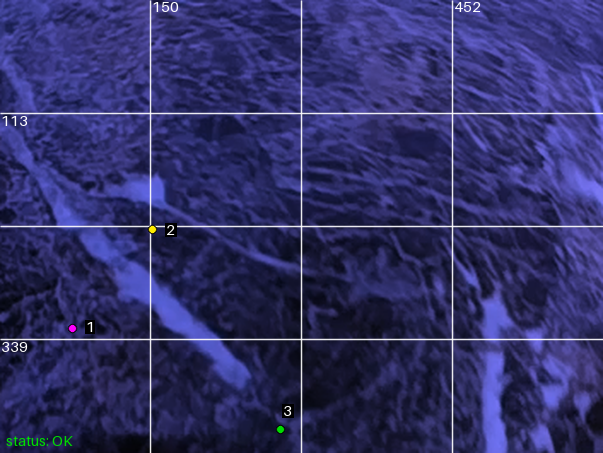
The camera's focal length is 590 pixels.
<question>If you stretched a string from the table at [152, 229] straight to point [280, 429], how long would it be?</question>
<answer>Looks like 0.044 m.</answer>
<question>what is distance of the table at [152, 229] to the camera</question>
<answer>0.109 m, roughly.</answer>
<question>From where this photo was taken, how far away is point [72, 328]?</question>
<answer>Depth: 0.098 m.</answer>
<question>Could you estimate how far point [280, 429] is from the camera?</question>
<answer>Estimated at 0.101 m.</answer>
